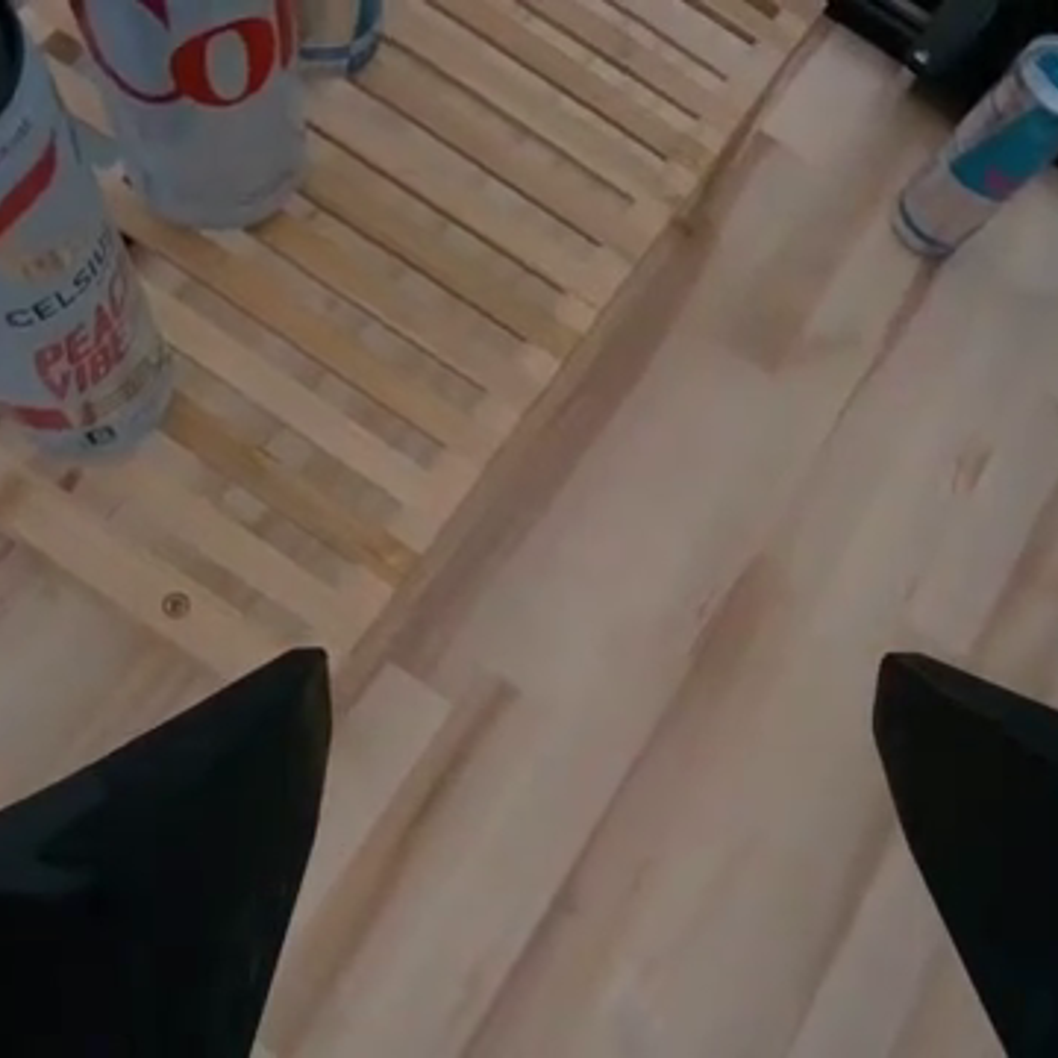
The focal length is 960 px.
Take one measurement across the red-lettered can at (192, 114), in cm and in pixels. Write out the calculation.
Physical span: about 5.9 cm
Endpoints: (110, 114), (301, 114)
Span in the image = 301 - 110 = 191 px
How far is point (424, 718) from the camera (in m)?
0.482
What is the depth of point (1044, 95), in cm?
48.9
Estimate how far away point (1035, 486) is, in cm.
57.9
